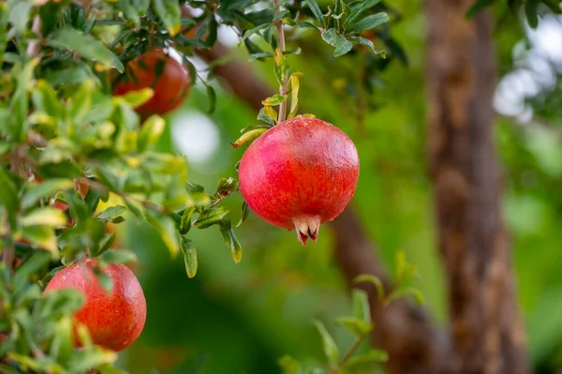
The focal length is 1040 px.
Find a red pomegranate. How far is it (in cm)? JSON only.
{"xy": [300, 174], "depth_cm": 72.2}
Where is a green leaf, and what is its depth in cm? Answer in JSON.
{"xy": [84, 47], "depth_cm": 68.3}
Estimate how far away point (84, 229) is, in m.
0.690
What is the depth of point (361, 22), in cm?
79.0
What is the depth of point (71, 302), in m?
0.637
